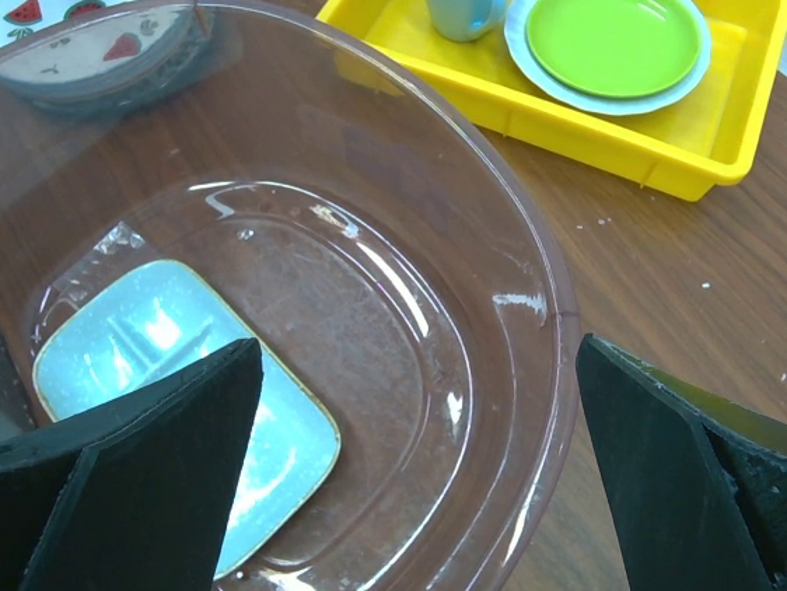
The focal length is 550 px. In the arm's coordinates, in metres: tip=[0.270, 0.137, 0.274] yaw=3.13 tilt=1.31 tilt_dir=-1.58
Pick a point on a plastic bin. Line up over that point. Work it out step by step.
Plastic bin: at (524, 261)
Where the gripper would land: (425, 466)
Offset right in the picture ≈ 0.052 m
Offset up in the picture ≈ 0.085 m
Picture right, in the arm's axes = (cos(yaw), sin(yaw)) = (cos(3.13), sin(3.13)) = (-1.000, 0.012)
Picture up, in the arm's axes = (-sin(yaw), cos(yaw)) = (-0.012, -1.000)
Move = offset right * picture right + offset up * picture up = 0.052 * (-1.000, 0.012) + 0.085 * (-0.012, -1.000) = (-0.053, -0.084) m
Target = tip + move = (0.270, 0.137) + (-0.053, -0.084) = (0.217, 0.053) m
Length of the move = sqrt((-0.053)^2 + (-0.084)^2) = 0.099 m
Already lined up (within 0.02 m)? 0.099 >= 0.02, so no
